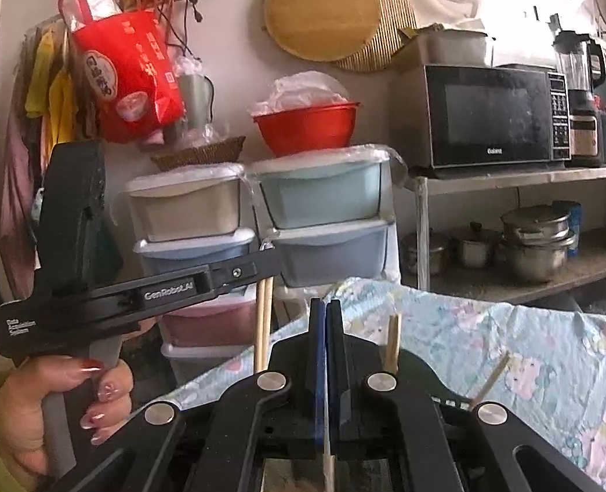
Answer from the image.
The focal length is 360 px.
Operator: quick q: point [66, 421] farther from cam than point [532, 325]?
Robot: no
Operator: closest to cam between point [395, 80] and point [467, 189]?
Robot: point [467, 189]
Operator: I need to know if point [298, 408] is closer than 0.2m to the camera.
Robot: yes
